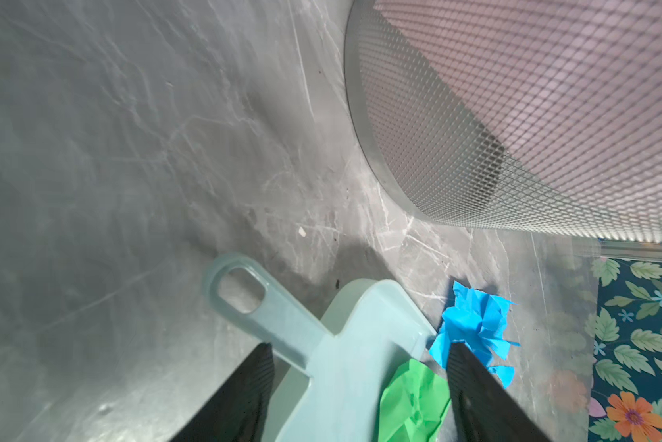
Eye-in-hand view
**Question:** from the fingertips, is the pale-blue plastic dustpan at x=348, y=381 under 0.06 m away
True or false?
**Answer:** False

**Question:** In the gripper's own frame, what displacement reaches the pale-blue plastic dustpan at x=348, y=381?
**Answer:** 0.008 m to the left, 0.087 m down, 0.047 m forward

